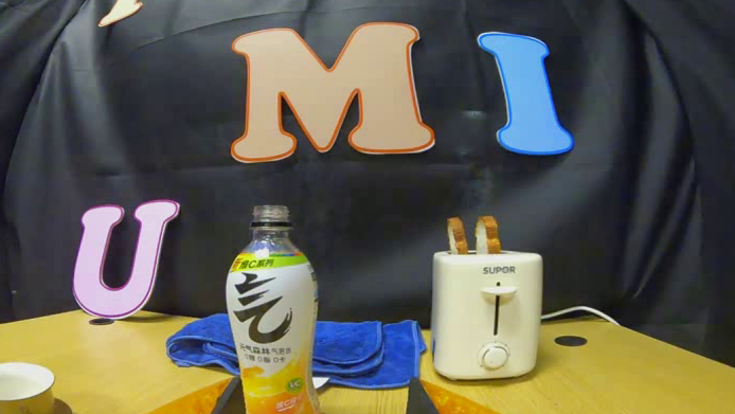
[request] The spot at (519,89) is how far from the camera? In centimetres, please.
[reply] 62.8
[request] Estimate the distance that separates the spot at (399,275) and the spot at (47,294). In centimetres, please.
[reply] 84.2
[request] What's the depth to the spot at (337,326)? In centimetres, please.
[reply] 52.5
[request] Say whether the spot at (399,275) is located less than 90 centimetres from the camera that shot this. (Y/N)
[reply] Y
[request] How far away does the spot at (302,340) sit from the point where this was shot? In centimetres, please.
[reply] 19.5
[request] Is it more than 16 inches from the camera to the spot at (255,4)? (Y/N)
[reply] Y
